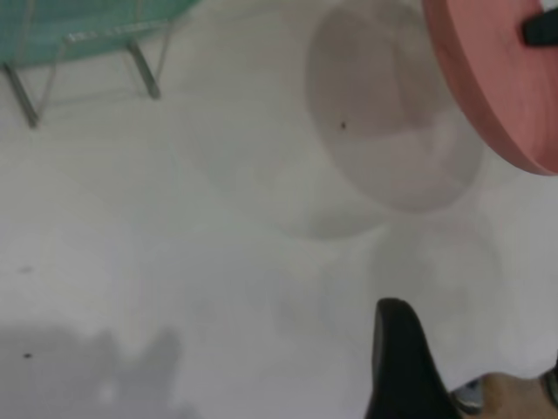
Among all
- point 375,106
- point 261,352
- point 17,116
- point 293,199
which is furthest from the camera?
point 375,106

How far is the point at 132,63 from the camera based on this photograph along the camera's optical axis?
1.283ft

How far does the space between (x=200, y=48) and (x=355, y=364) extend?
0.27 meters

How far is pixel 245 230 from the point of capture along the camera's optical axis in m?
0.40

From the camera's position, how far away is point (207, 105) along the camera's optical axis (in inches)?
16.11

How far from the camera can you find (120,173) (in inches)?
14.53

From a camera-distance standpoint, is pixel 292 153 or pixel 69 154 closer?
pixel 69 154

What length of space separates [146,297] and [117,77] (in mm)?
158

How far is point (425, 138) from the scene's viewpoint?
0.50m

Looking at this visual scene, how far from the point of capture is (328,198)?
0.44m

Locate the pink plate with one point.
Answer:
(488, 78)

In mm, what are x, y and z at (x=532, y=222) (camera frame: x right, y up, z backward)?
(246, -7, -536)

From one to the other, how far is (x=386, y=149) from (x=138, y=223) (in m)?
0.23

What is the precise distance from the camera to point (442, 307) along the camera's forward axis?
1.522ft

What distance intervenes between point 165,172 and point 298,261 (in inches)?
4.76

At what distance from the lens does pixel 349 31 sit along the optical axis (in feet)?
1.59

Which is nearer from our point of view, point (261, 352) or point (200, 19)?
point (261, 352)

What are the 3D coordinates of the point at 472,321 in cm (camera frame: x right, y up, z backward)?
(16.6, -9.4, -47.6)
